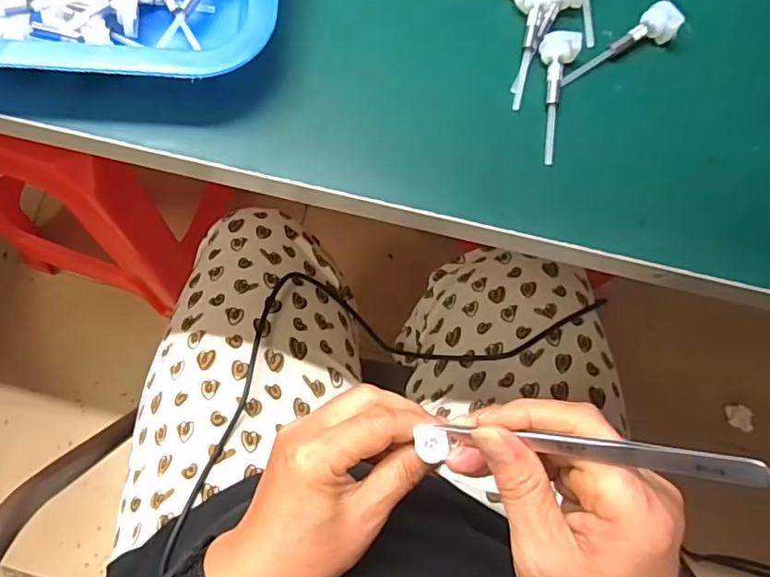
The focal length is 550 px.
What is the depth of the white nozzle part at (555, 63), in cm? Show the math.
Opposite edges: (578, 31), (544, 164)
Real size ≈ 6.8 cm
Size in the image = √((578 - 544)² + (164 - 31)²) = 137 px
Distance from the camera = focal length × real size / size in the image = 550 × 6.8 / 137 = 27.3 cm
